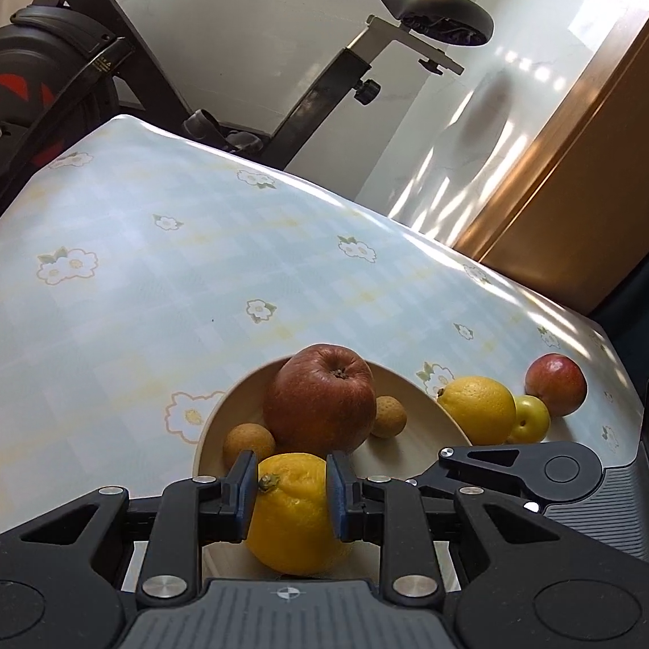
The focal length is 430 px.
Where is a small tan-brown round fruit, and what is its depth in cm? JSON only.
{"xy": [390, 421], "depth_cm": 26.8}
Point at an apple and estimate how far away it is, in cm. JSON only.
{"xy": [321, 400], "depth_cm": 21.1}
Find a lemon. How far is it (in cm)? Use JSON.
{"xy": [479, 402], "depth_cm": 28.3}
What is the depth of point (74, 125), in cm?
67.9
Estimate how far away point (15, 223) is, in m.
0.273
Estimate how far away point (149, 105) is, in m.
0.693
